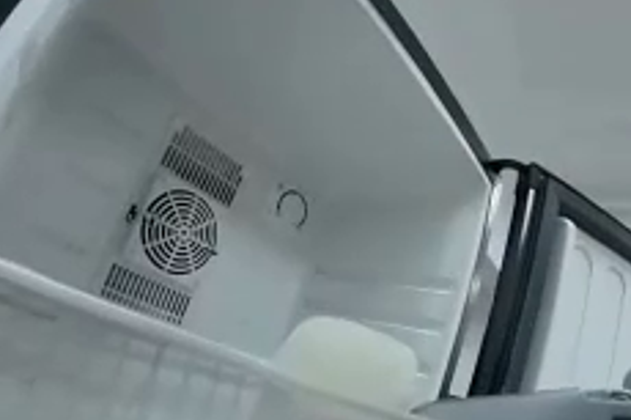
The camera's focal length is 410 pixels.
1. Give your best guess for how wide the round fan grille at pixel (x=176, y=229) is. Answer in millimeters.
73 mm
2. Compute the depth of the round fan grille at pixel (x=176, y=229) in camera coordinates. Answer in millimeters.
386 mm
